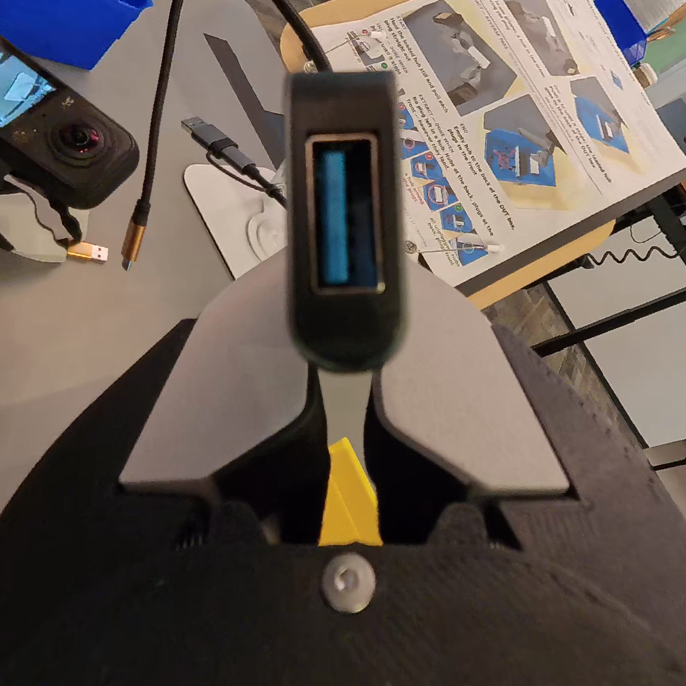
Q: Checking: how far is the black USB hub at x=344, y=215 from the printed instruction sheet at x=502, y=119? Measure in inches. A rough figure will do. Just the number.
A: 17
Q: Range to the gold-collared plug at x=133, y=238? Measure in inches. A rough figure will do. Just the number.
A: 10
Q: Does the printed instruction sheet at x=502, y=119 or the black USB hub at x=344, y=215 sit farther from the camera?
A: printed instruction sheet
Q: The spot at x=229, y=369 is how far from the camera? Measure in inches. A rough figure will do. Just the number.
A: 3
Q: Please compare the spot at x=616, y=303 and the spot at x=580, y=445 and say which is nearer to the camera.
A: spot at x=580, y=445
